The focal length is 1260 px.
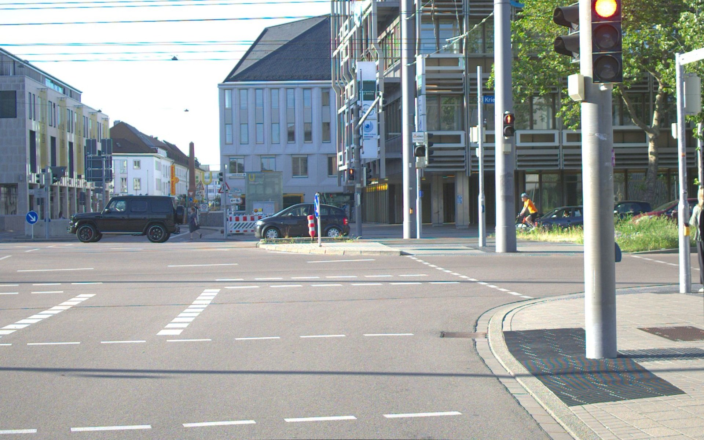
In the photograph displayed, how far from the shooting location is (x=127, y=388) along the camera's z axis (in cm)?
990

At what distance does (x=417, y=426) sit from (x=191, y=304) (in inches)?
390

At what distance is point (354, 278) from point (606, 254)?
8.19m

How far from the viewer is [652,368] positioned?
10.8m

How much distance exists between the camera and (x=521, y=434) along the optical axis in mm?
8070

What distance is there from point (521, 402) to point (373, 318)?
6.15 m

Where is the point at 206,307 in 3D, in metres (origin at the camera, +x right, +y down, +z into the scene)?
(-1.95, 1.25, 17.14)

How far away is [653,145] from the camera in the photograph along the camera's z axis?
67.5 metres

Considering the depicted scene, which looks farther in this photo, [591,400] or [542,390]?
[542,390]

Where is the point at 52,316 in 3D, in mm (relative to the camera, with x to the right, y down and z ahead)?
(-3777, 1269, 15953)

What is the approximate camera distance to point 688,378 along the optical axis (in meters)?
10.2

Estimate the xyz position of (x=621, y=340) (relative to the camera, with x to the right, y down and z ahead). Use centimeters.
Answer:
(279, 127, 1288)

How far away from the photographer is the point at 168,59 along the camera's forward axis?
36956 mm

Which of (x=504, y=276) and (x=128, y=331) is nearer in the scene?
(x=128, y=331)

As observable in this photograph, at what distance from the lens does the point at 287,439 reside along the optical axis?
7.85 meters

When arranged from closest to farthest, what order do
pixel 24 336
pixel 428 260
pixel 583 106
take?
pixel 24 336 → pixel 428 260 → pixel 583 106

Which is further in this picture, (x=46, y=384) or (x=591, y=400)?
(x=46, y=384)

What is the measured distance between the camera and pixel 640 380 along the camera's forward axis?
10.2m

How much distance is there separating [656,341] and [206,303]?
23.4 ft

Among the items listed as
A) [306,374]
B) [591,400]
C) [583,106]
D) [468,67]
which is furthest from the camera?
[583,106]

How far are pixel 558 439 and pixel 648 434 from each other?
571 millimetres

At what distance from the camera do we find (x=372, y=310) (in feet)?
53.7

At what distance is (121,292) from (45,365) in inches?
332
